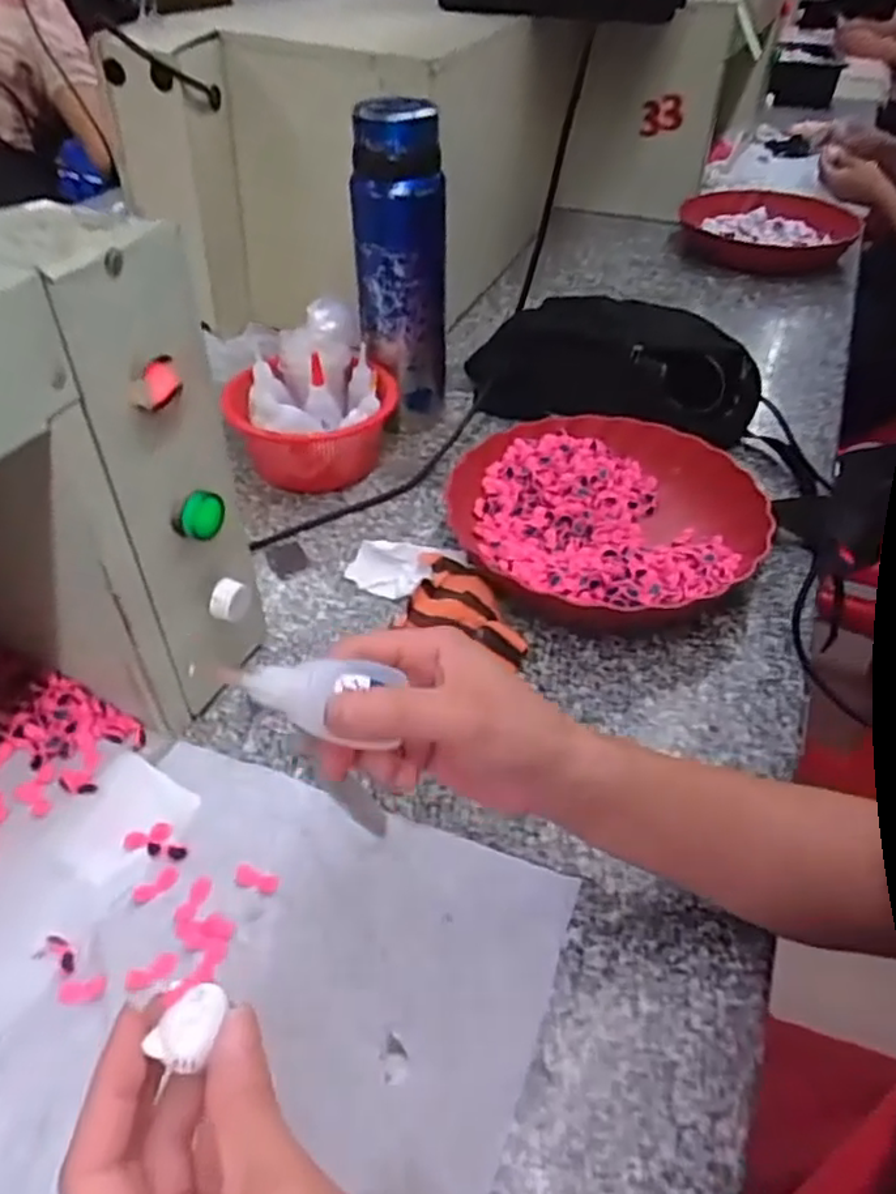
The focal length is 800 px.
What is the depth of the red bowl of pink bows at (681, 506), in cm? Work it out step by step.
Opposite edges: (447, 521), (774, 521)
Actual size ≈ 26.3 cm
Apparent size = 774 − 447 = 327 px
Depth = focal length × actual size / apparent size = 800 × 26.3 / 327 = 64.3 cm
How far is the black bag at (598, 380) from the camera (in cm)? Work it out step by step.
Opposite edges: (468, 359), (761, 398)
Actual size ≈ 28.7 cm
Apparent size = √((761 − 468)² + (398 − 359)²) = 296 px
Depth = focal length × actual size / apparent size = 800 × 28.7 / 296 = 77.6 cm
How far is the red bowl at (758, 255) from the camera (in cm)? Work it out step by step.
Opposite edges: (678, 215), (860, 236)
Actual size ≈ 26.1 cm
Apparent size = √((860 − 678)² + (236 − 215)²) = 183 px
Depth = focal length × actual size / apparent size = 800 × 26.1 / 183 = 114.1 cm
